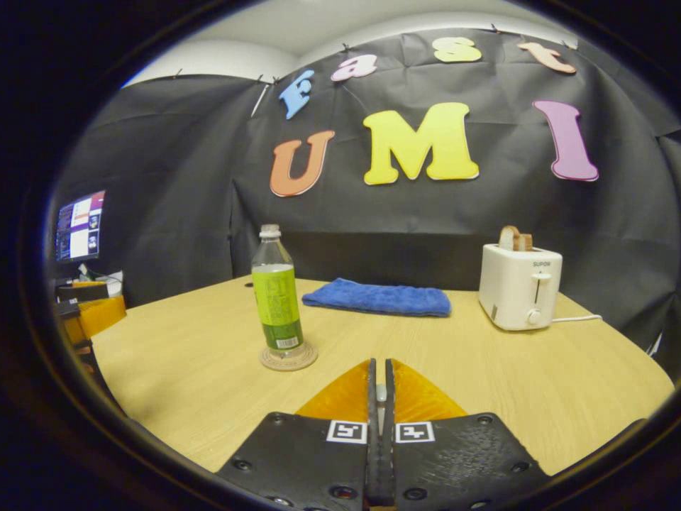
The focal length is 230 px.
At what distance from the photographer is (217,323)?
18.09 inches

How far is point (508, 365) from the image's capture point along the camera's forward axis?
230mm

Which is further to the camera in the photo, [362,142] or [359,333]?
[362,142]

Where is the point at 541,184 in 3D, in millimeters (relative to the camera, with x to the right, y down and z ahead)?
(531, -247, 436)

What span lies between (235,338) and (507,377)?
1.498 ft

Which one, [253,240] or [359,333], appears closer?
[359,333]

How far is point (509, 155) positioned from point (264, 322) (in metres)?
0.747

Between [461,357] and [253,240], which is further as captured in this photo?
[253,240]

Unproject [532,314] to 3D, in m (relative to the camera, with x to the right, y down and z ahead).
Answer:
(0.345, 0.115, 0.305)

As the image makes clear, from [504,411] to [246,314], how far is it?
549 millimetres

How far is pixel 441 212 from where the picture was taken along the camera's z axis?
2.096 ft

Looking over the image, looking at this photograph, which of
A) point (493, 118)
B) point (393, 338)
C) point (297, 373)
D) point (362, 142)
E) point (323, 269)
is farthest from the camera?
point (323, 269)

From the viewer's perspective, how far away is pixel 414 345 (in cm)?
34.3

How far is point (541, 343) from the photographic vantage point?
10.09 inches

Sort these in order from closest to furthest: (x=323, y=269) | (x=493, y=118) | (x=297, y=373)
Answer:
1. (x=297, y=373)
2. (x=493, y=118)
3. (x=323, y=269)

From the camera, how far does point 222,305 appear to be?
0.594m

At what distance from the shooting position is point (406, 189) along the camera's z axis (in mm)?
699

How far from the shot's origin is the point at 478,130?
52.7 cm

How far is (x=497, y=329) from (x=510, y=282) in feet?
0.353

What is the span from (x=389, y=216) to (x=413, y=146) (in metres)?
0.286

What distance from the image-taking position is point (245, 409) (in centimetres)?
19.3

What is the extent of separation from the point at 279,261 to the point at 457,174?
0.583m

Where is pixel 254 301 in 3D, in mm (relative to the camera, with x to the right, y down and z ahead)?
(-251, 140, 628)
